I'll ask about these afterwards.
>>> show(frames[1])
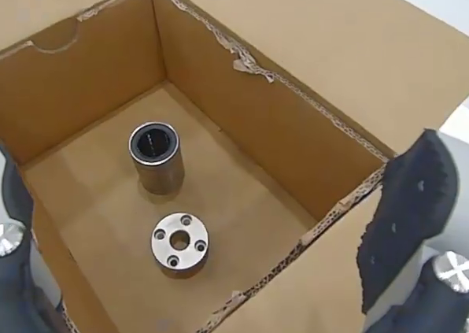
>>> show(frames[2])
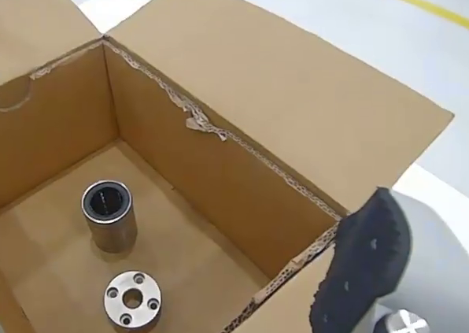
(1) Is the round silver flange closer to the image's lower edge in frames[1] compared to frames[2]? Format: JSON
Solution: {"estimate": "no"}
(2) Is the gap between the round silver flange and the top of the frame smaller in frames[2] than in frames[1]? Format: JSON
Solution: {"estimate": "no"}
